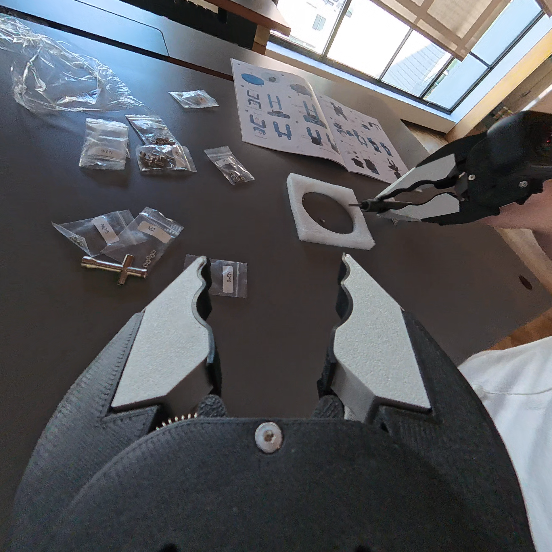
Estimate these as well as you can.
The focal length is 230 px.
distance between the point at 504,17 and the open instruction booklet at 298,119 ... 5.907m
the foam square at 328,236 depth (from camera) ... 0.302m
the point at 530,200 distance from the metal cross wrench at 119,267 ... 0.425m
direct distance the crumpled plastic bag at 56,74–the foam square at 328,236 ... 0.370m
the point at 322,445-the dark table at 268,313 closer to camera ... the point at 322,445
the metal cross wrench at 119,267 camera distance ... 0.190m
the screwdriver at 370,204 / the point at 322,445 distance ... 0.326m
